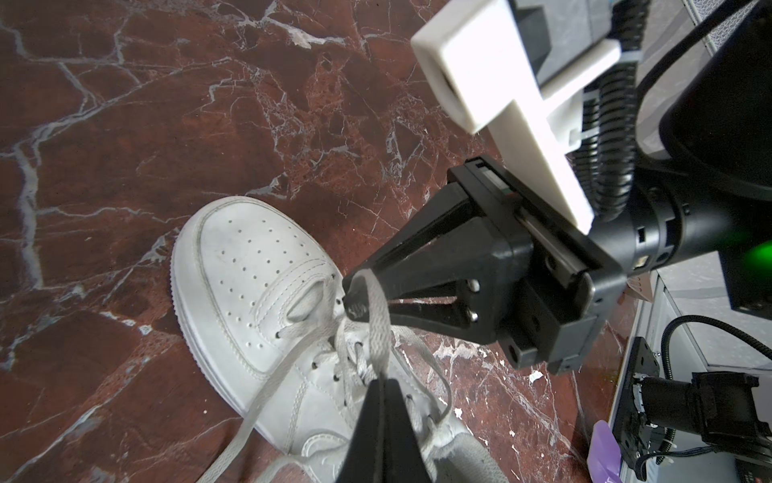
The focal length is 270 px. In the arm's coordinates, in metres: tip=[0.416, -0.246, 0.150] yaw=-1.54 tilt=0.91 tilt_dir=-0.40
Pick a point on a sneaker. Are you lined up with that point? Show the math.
Sneaker: pixel (280, 351)
Where the gripper would land, going straight down: (323, 376)
Error right in the picture ~ -0.023 m
Error up in the picture ~ 0.012 m
Picture right, in the arm's axes = (cos(yaw), sin(yaw)) = (cos(-1.54), sin(-1.54)) = (0.031, -1.000)
Picture up, in the arm's axes = (-sin(yaw), cos(yaw)) = (1.000, 0.031)
Move = error right * picture right + error up * picture up = -0.023 * (0.031, -1.000) + 0.012 * (1.000, 0.031) = (0.011, 0.023) m
Target = tip + move = (0.416, -0.246) + (0.011, 0.023) = (0.427, -0.223) m
Distance to move = sqrt(0.011**2 + 0.023**2) = 0.025 m
Lined up (within 0.02 m)? 0.025 >= 0.02, so no
